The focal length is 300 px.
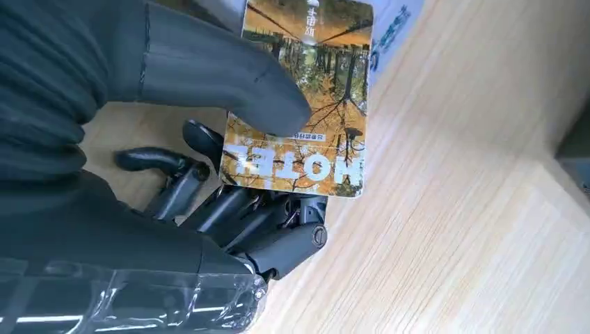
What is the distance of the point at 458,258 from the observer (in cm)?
19.6

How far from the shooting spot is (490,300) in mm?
218

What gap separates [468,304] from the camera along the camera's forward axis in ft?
0.69

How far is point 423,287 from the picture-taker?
0.19m

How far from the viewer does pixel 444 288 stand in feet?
0.65

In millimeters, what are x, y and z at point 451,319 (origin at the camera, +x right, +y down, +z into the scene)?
(109, 105, 208)

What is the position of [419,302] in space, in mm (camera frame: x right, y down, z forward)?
(80, 86, 193)

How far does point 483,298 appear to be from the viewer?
8.45 inches

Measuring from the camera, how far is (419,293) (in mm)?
191

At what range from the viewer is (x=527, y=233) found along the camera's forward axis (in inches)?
8.49

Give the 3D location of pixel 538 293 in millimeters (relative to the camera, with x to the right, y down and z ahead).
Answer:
(194, 99, 237)

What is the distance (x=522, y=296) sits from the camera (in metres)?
0.23
